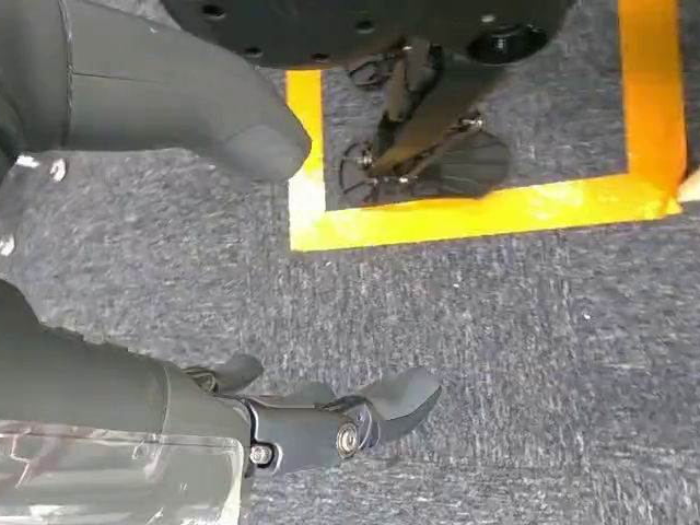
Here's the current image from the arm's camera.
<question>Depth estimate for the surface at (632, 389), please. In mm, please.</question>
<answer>roughly 577 millimeters</answer>
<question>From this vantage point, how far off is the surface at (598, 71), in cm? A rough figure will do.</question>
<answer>roughly 61 centimeters</answer>
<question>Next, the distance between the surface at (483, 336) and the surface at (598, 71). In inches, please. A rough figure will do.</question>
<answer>roughly 14 inches</answer>
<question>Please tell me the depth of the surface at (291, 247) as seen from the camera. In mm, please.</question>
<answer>roughly 730 millimeters</answer>
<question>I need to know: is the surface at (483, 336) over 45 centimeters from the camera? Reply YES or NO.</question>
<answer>YES</answer>
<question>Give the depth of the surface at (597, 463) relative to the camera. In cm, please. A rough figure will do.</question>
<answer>roughly 58 centimeters</answer>
